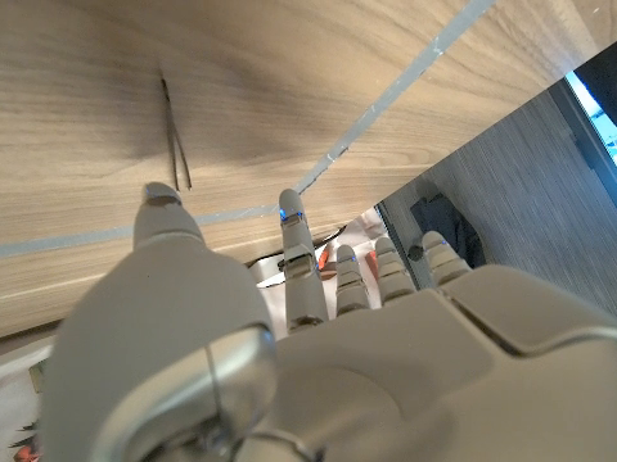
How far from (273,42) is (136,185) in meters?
0.112

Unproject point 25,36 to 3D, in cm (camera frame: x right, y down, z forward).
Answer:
(-8.3, -5.3, 8.6)

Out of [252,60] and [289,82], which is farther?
[289,82]

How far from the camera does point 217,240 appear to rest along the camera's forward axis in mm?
323

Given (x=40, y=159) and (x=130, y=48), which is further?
(x=40, y=159)

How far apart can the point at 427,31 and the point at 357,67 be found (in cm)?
3.9

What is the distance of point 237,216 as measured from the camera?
0.281 meters

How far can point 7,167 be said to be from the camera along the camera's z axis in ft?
0.410

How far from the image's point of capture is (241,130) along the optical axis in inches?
6.45

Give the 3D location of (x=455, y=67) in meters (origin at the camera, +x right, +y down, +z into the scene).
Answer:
(0.097, -0.099, 0.191)

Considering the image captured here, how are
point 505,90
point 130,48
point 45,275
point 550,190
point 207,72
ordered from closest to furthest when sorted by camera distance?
point 130,48 → point 207,72 → point 45,275 → point 505,90 → point 550,190

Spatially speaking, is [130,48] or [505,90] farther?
[505,90]

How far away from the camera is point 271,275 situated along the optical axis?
1.623ft

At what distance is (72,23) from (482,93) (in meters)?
0.274

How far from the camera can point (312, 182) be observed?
0.275 m

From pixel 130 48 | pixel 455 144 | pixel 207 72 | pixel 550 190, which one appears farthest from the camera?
pixel 550 190

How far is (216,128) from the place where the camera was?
155 millimetres

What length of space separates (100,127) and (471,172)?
156.9 centimetres

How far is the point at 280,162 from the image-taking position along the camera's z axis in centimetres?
21.6

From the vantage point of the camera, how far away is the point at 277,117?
166 mm

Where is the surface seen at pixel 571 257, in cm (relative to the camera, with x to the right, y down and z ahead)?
(112.4, 10.5, 121.6)

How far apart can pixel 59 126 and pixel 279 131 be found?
10.5 cm

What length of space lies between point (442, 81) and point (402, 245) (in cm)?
163.4
